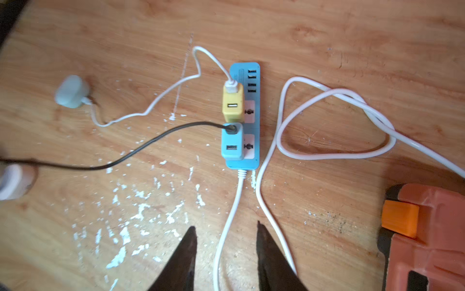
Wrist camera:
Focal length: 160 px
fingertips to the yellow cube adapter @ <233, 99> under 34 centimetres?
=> yes
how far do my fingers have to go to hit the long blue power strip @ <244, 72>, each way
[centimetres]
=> right 2.5 centimetres, up 6.4 centimetres, forward 21.9 centimetres
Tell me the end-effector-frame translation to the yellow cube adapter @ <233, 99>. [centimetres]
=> right 0.6 centimetres, up 4.0 centimetres, forward 14.4 centimetres
